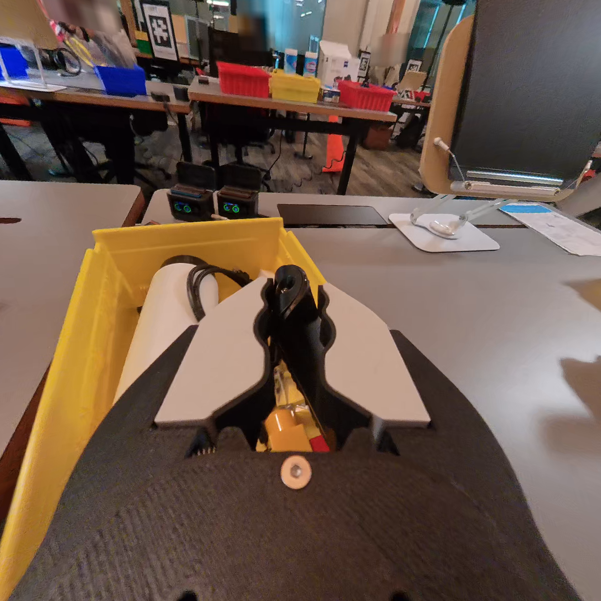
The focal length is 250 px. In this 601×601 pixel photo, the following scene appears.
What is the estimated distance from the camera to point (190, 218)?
0.491 meters

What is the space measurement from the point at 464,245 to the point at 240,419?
64.4cm

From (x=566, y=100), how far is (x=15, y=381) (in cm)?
82.8

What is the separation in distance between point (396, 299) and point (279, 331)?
0.333 m

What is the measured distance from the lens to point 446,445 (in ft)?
0.190

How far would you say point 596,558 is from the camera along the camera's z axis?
0.207m

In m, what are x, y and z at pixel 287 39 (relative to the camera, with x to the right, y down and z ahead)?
(-0.253, -4.976, 4.803)

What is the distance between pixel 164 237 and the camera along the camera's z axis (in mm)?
294

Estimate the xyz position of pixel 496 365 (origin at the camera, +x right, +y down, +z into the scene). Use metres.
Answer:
(0.263, 0.087, 0.338)

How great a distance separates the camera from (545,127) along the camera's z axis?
419mm

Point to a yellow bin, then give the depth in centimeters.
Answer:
[182,237], 30.3 centimeters

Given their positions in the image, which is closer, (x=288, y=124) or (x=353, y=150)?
(x=288, y=124)

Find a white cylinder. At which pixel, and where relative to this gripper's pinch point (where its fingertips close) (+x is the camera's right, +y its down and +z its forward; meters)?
(162, 312), offset (-0.124, 0.020, 0.085)

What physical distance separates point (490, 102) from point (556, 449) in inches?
18.83

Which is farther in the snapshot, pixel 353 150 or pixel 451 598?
pixel 353 150

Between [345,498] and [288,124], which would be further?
[288,124]

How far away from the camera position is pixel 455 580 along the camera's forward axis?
38 mm

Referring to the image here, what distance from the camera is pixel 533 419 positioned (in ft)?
0.948

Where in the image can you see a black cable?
(197, 302)

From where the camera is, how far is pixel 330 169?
293.3cm
